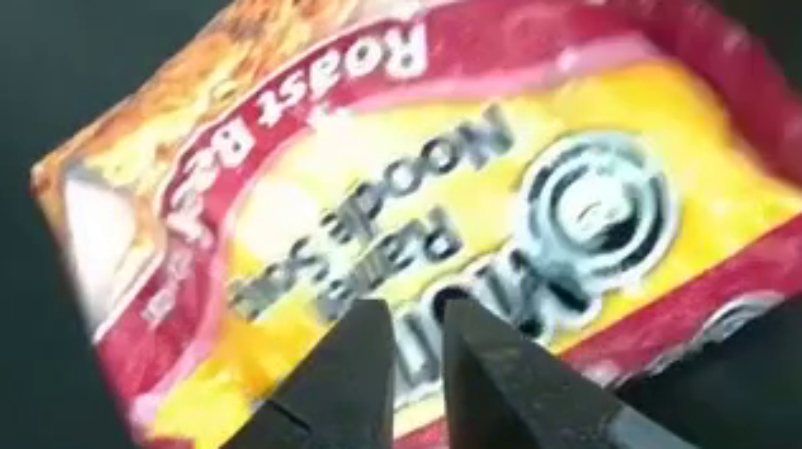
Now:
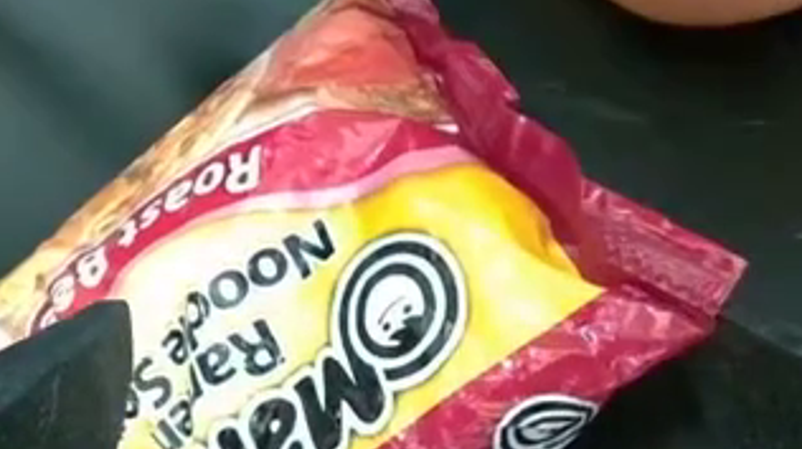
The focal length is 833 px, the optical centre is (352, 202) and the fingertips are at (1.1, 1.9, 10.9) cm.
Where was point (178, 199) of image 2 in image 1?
[327, 74]
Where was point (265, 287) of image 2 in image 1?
[438, 176]
